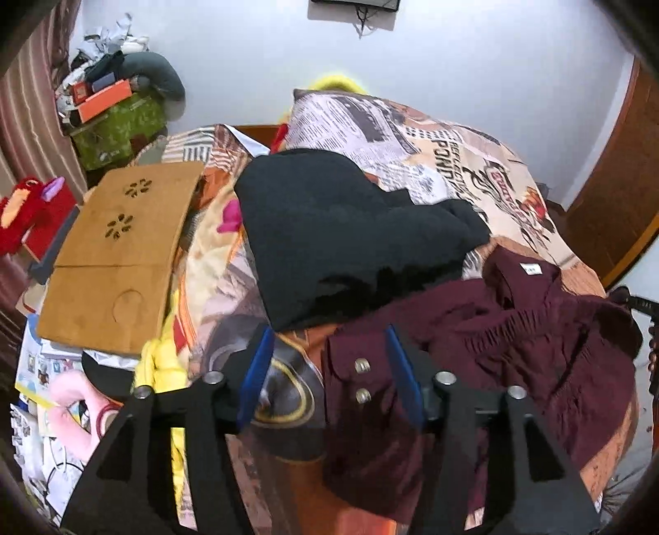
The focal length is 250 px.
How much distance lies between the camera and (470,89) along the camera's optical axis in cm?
100.0

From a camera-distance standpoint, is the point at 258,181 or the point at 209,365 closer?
the point at 209,365

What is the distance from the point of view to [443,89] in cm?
103.6

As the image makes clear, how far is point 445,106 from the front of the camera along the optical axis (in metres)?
1.119

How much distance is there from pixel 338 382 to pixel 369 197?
8.31 inches

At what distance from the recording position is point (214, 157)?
691mm

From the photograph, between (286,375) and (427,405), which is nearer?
(427,405)

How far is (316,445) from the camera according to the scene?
0.617 feet

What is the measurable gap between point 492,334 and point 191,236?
21.66 inches

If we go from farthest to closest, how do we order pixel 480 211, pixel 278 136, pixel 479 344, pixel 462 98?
pixel 462 98, pixel 278 136, pixel 480 211, pixel 479 344

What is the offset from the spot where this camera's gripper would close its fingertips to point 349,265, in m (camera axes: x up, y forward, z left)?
(0.035, 0.072, -0.015)

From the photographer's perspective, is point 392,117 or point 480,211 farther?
point 392,117

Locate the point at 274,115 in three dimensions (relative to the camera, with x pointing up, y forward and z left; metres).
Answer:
(0.839, 1.211, 0.314)

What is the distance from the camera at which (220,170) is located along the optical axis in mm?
674

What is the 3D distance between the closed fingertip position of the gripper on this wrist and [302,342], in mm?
115

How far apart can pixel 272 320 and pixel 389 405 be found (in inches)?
5.17

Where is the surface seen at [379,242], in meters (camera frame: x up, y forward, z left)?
(0.020, 0.209, -0.041)

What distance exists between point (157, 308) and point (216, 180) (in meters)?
0.450

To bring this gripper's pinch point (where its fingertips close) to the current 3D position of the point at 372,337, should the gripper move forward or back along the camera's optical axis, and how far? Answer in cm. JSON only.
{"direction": "forward", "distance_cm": 8.5}

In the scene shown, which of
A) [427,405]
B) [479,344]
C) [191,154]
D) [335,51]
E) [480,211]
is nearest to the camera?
[427,405]

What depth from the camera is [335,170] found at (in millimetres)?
314

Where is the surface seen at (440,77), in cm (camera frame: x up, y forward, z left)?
(101.2, 97.7, -58.8)

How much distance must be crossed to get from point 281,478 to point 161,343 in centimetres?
19.1

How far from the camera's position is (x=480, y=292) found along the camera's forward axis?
27.3 centimetres

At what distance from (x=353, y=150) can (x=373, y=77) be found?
979mm

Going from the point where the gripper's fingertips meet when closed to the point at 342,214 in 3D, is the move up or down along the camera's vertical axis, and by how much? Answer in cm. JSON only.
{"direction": "up", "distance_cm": 8.2}

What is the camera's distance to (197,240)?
0.385 metres
